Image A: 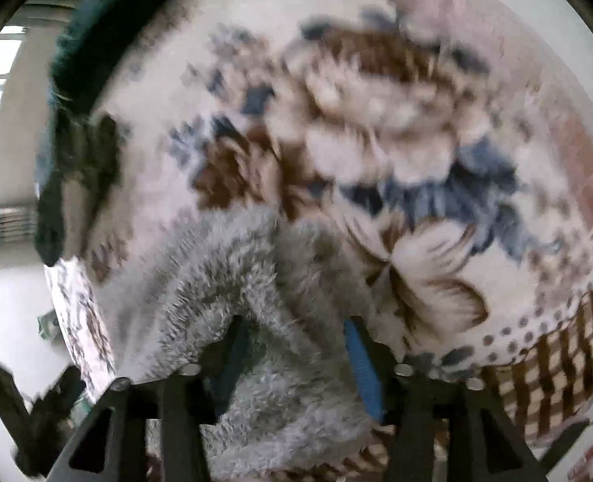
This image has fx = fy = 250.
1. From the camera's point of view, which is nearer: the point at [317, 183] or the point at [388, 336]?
point at [388, 336]
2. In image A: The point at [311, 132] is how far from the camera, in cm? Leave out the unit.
15.3
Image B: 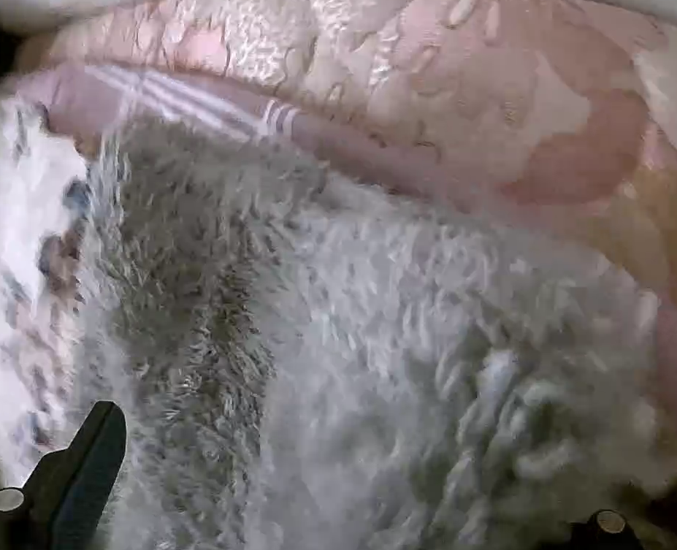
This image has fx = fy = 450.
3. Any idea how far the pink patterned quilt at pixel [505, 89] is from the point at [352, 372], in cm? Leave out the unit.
11.7
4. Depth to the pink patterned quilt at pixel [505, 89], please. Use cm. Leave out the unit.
14.8
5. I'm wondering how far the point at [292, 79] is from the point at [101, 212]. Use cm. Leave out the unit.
11.2
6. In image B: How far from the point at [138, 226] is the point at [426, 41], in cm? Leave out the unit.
13.4
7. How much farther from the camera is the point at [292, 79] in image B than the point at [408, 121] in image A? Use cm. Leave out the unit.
7.4
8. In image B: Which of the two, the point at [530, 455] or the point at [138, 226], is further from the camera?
point at [138, 226]
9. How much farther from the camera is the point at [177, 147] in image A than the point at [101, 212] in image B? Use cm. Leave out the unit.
7.5
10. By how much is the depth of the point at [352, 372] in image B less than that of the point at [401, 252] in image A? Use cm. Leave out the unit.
2.7
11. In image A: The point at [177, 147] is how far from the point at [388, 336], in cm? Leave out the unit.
24.2
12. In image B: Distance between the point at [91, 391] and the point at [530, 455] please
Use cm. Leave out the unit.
13.6
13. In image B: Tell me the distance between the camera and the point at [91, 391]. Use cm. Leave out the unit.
13.5
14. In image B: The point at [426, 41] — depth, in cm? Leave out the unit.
16.6
